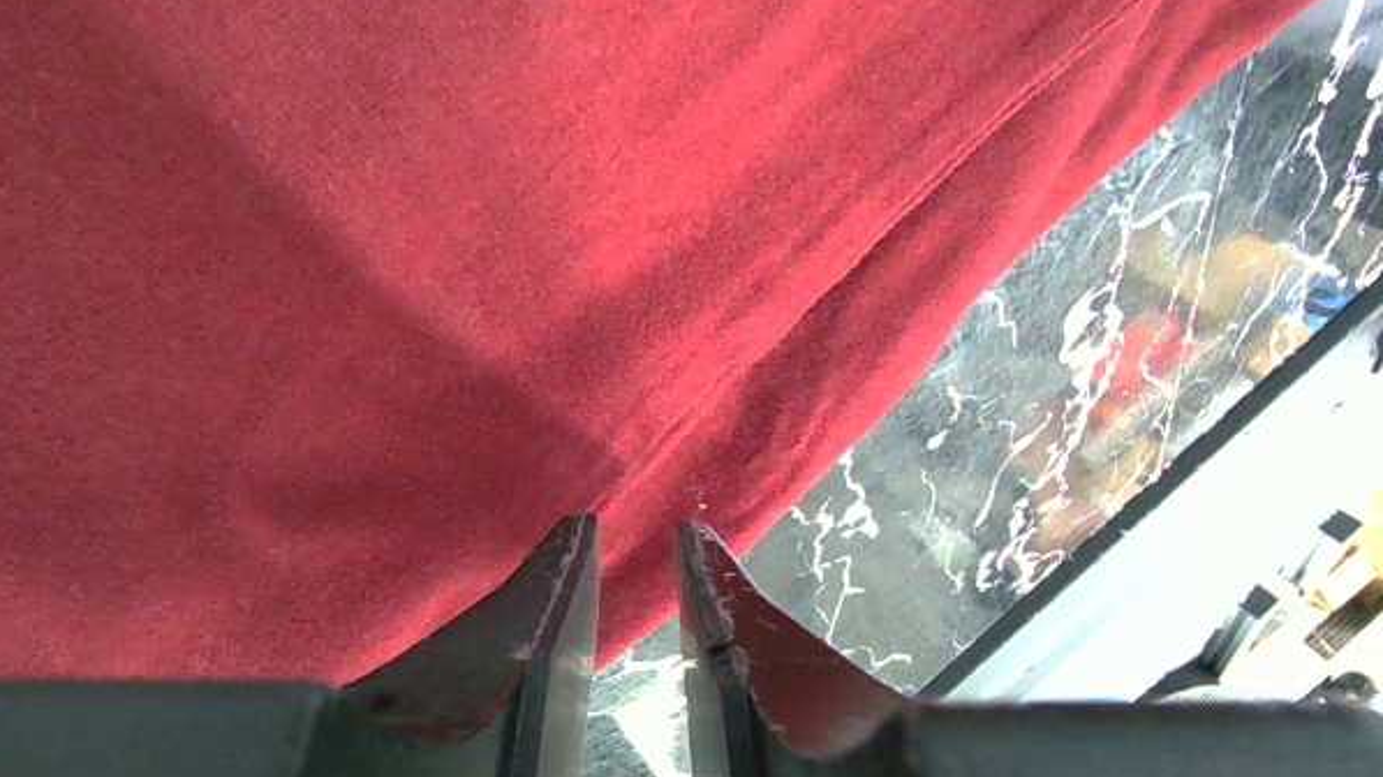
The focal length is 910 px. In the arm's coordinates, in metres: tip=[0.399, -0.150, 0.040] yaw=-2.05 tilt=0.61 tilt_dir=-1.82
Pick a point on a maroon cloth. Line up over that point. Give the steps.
Maroon cloth: pixel (378, 218)
Spot straight below the gripper: (583, 482)
Gap right in the picture ≈ -0.026 m
Gap up in the picture ≈ 0.060 m
Picture right, in the arm's axes = (cos(yaw), sin(yaw)) = (cos(-2.05), sin(-2.05)) = (-0.461, -0.887)
Picture up, in the arm's axes = (-sin(yaw), cos(yaw)) = (0.887, -0.461)
Move = gap right · picture right + gap up · picture up = -0.026 · (-0.461, -0.887) + 0.060 · (0.887, -0.461) = (0.065, -0.005) m
New position = tip + move = (0.399, -0.150) + (0.065, -0.005) = (0.464, -0.155) m
Distance to move = √(0.065² + (-0.005)²) = 0.065 m
Lined up before the move (within 0.02 m)? 0.065 ≥ 0.02, so no
